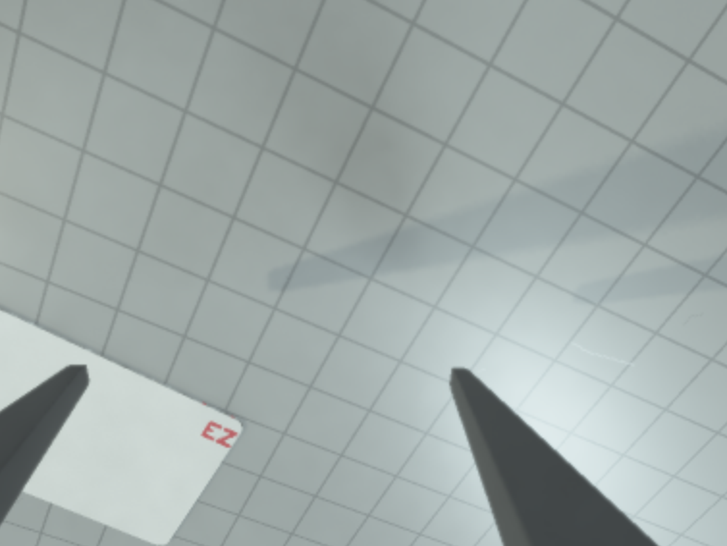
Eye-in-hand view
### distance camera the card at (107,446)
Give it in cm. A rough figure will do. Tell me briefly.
Roughly 13 cm.

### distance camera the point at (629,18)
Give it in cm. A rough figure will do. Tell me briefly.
Roughly 10 cm.

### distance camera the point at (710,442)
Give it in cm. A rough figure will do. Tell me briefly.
Roughly 14 cm.

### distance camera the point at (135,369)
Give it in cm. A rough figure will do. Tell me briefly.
Roughly 13 cm.

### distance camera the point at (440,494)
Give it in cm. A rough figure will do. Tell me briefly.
Roughly 15 cm.

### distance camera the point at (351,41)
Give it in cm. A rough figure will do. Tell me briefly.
Roughly 10 cm.

